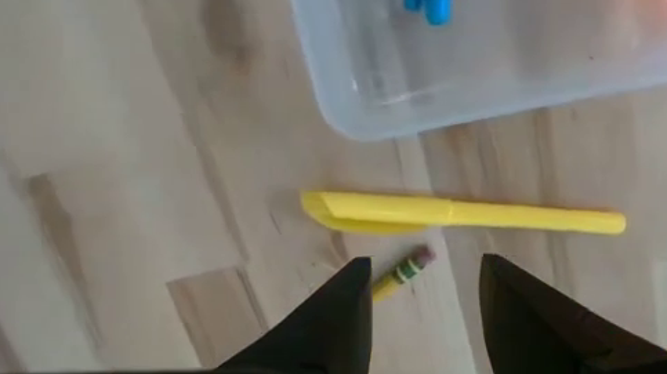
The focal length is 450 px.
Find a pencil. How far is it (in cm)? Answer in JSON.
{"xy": [401, 275], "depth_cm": 19.9}
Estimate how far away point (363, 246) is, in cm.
20.3
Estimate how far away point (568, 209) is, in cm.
19.5
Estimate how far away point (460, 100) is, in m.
0.185
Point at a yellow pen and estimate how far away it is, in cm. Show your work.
Pixel: (463, 213)
Edge pixels: (305, 210), (626, 225)
Apparent span = sqrt((626 - 305)^2 + (225 - 210)^2) = 321 px
Actual span ≈ 13.8 cm
Depth = focal length * actual span / apparent span = 450 * 13.8 / 321 = 19.3 cm
